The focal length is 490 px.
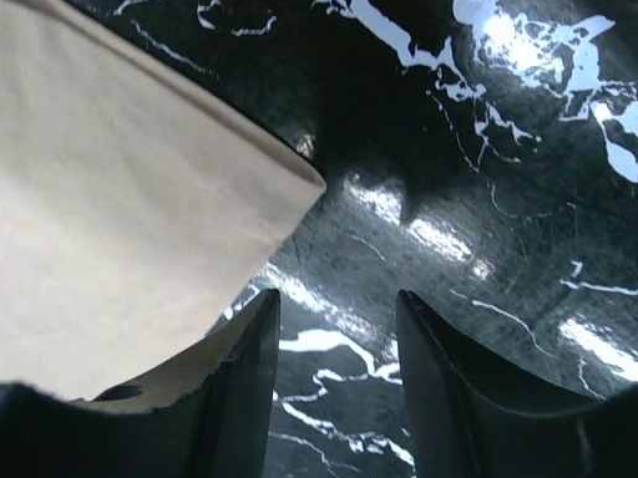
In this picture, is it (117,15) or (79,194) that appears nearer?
(117,15)

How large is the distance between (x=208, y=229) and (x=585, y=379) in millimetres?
160

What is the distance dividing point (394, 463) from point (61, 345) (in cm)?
16.7

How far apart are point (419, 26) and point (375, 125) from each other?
1.21 inches

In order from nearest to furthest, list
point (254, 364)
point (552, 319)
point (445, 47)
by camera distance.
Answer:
1. point (254, 364)
2. point (445, 47)
3. point (552, 319)

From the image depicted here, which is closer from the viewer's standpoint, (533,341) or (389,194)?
(389,194)

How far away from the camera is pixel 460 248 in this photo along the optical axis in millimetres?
168

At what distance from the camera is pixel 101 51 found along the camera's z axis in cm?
15.2

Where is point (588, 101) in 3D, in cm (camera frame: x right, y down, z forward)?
(7.8, -4.0, 13.6)

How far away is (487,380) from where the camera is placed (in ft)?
0.265

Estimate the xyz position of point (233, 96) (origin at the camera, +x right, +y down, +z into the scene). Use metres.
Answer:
(-0.026, -0.044, 0.153)

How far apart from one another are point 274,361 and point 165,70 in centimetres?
9.4

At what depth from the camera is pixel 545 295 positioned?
0.566ft

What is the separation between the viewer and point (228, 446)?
0.284ft

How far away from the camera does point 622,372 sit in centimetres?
18.6

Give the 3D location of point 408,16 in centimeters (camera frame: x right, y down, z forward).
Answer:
(2.4, -6.1, 13.2)

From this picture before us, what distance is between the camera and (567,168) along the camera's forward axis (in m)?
0.147

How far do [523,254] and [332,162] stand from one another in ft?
0.241

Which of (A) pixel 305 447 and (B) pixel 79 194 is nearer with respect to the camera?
(B) pixel 79 194

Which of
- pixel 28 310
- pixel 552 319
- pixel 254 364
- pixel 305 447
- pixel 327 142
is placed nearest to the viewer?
pixel 254 364

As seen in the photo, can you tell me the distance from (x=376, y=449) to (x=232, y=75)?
0.182 metres

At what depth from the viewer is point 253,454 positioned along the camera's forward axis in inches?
4.33

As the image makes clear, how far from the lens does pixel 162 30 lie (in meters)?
0.146
